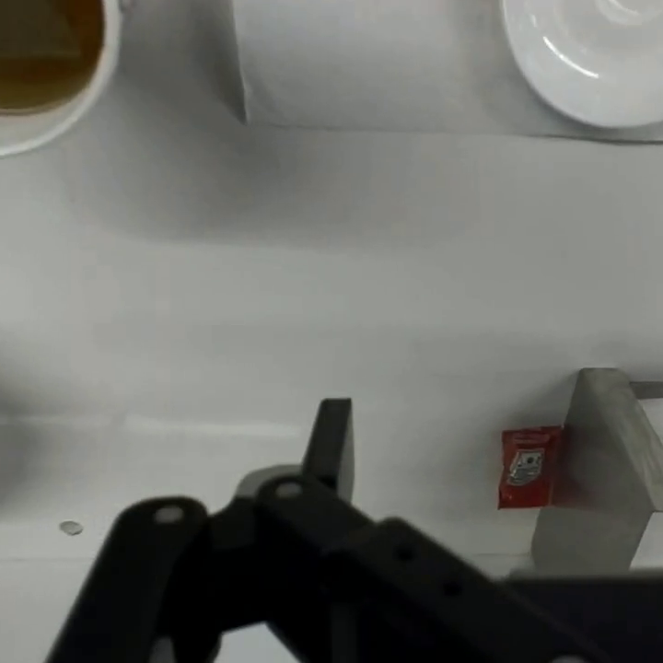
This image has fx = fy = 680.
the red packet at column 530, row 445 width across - 33mm.
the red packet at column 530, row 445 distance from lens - 429mm.
